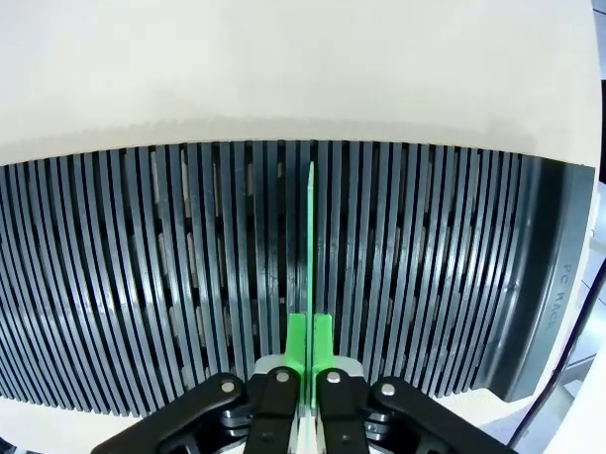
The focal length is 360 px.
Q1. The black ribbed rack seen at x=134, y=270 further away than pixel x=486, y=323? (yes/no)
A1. no

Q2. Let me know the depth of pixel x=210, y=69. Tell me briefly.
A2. About 0.175 m.

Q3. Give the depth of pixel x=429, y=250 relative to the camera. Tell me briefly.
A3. 0.193 m.

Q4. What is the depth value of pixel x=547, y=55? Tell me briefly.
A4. That's 0.191 m.

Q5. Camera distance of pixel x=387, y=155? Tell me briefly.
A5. Somewhere near 0.176 m.

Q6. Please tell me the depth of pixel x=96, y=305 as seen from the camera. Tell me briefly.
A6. 0.181 m, roughly.

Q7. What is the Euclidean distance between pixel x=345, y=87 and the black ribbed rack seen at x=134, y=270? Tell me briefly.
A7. Looks like 0.153 m.

